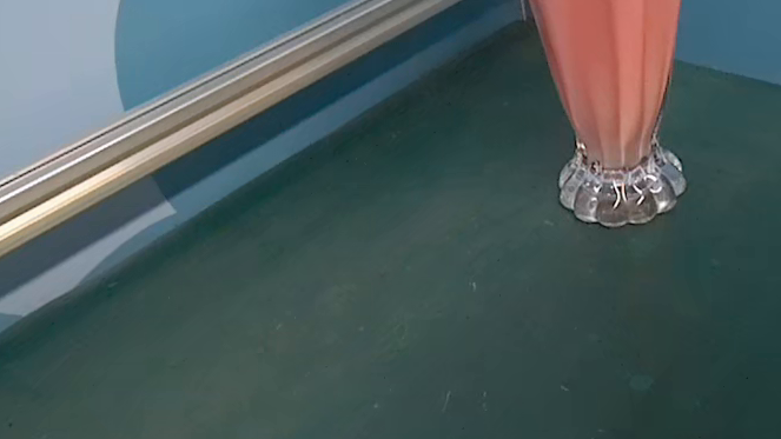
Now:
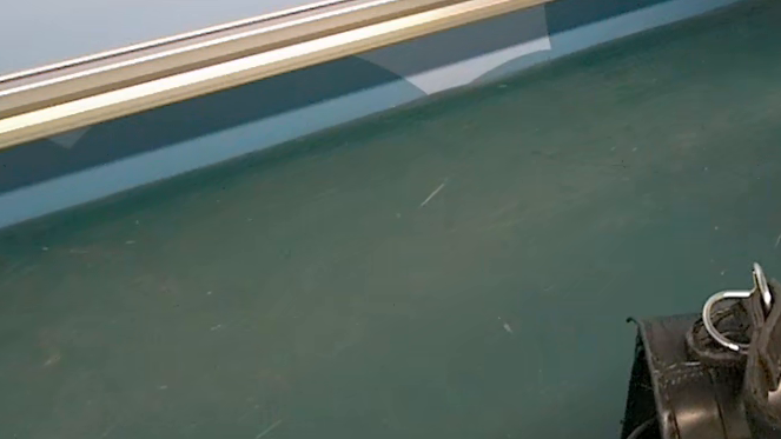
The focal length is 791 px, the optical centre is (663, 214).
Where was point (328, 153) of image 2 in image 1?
out of view
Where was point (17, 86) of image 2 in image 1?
out of view
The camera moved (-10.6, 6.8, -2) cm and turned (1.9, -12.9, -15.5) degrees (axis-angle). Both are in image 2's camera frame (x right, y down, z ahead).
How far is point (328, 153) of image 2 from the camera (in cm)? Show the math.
Same point in image 1: out of view, so can't triangulate
Depth ≈ 49.1 cm
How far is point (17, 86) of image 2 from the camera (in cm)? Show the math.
Same point in image 1: out of view, so can't triangulate
Depth ≈ 41.0 cm
